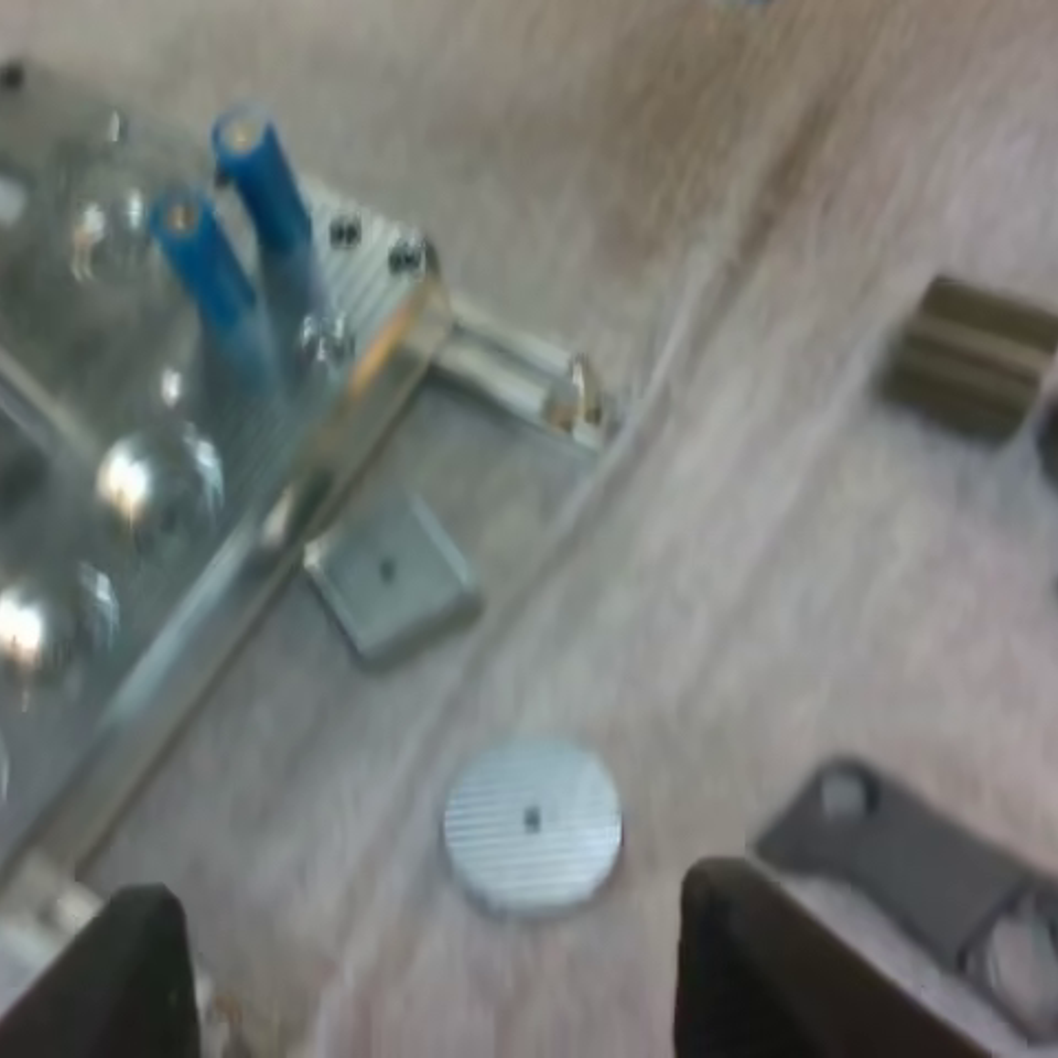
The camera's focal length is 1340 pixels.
To push the smooth blue cylinder @ (252, 159) aside, should the gripper travel along the right or left part of the frame?
1: left
2: right
1: left

A curtain drawn sideways across the camera's view hides the smooth blue cylinder @ (252, 159) sooner than the ridged round disc. Was it drawn from the left or right?
1: right
2: left
2: left

